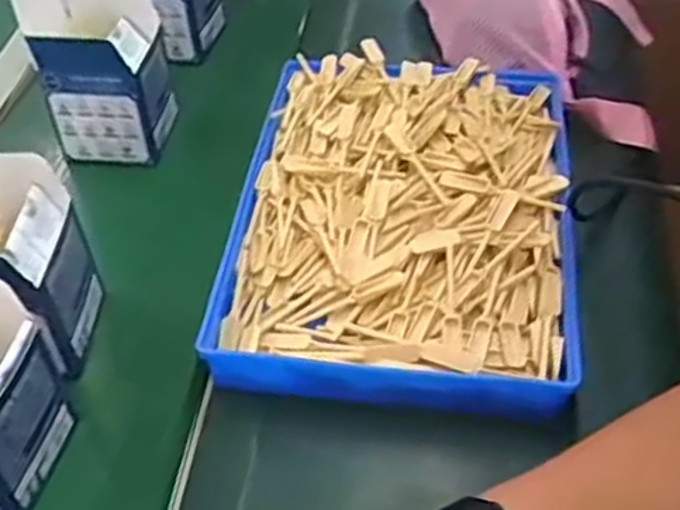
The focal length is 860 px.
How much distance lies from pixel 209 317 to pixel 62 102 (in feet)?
0.802

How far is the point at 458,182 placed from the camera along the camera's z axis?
2.017 feet

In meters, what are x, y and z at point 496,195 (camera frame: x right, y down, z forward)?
(0.110, -0.042, 0.606)

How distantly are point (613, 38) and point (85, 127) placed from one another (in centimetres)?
68.3

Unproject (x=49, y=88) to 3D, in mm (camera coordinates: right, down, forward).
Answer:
(-226, -130, 671)

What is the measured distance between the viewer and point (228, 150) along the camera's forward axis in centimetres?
83.3

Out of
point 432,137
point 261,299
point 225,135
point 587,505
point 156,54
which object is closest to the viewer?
point 587,505

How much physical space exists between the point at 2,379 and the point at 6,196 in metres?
0.144

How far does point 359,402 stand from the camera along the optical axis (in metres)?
0.540

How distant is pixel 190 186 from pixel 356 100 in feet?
0.664

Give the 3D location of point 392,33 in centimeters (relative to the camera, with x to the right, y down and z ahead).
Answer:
(5.9, -25.2, 97.6)

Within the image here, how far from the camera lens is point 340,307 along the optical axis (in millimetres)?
568

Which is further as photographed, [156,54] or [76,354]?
[156,54]

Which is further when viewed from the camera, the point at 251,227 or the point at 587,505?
the point at 251,227

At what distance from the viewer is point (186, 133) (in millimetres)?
807

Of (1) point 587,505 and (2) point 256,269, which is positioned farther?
(2) point 256,269

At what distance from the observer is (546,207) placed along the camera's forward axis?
1.979ft

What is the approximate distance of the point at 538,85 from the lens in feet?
2.348

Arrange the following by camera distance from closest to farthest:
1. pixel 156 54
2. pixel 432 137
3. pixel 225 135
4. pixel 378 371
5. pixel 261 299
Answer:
pixel 378 371
pixel 261 299
pixel 432 137
pixel 156 54
pixel 225 135

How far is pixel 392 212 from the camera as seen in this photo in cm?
61.0

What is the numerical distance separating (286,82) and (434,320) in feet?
0.873

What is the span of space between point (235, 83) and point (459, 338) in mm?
414

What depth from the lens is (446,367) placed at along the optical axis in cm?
53.0
